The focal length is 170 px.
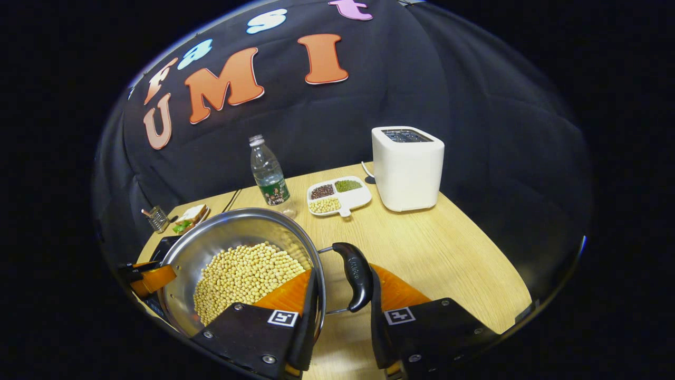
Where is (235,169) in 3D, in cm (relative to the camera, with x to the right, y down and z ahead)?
(-42.5, -11.8, 60.3)

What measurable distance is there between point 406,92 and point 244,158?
2.335 ft

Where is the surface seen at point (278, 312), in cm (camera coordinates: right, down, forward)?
(-3.2, 7.2, 6.5)

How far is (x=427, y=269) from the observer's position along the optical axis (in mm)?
204

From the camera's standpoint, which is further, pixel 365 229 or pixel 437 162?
pixel 365 229

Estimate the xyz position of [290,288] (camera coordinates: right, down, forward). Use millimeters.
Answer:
(-34, 76, 99)

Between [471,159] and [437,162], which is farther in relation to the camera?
[471,159]

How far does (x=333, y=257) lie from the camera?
0.266 metres

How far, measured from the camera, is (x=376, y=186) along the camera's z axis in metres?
0.446

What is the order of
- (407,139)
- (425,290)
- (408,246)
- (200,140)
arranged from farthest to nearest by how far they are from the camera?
(200,140) > (407,139) > (408,246) > (425,290)

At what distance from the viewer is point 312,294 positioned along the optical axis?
94 millimetres

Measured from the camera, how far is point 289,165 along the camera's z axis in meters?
0.636

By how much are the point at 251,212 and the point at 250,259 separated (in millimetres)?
85

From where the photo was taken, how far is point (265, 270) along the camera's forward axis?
0.655ft

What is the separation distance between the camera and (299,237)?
176 millimetres

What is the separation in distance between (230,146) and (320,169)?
0.389 m

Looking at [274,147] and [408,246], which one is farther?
[274,147]

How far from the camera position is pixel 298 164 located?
0.641 m

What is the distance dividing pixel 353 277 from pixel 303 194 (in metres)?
0.387

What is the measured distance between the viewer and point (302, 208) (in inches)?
16.31

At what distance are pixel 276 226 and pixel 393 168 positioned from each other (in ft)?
0.712

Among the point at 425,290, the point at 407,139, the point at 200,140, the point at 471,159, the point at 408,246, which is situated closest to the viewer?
the point at 425,290

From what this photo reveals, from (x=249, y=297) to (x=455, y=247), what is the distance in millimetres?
325
